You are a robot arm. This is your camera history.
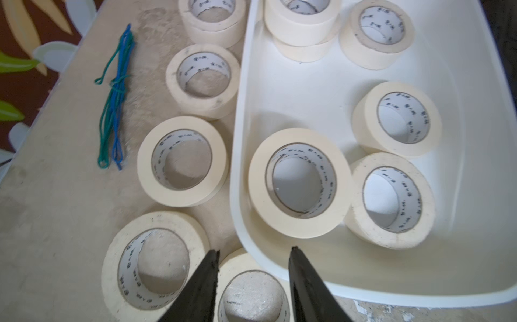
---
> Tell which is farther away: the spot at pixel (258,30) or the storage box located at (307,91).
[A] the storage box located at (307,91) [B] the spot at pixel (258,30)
A
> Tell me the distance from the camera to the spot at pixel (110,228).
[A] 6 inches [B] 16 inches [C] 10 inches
C
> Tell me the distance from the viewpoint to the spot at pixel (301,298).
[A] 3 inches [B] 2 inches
A
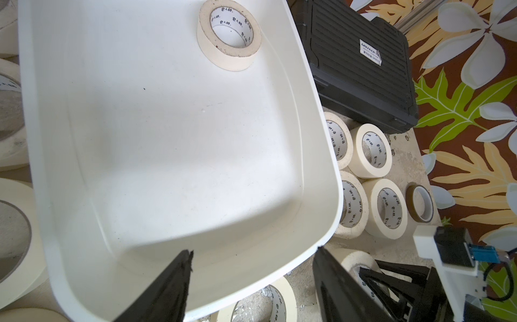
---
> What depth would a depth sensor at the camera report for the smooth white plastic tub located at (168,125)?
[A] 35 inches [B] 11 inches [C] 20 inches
B
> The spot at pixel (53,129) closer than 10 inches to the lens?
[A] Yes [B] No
A
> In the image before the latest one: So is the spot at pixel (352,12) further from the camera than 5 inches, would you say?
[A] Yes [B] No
A
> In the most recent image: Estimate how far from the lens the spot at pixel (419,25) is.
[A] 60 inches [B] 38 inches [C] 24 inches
C
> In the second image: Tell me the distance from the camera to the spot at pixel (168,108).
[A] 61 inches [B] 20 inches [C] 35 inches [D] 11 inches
D
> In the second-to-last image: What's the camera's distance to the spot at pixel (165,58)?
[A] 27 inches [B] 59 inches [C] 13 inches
C
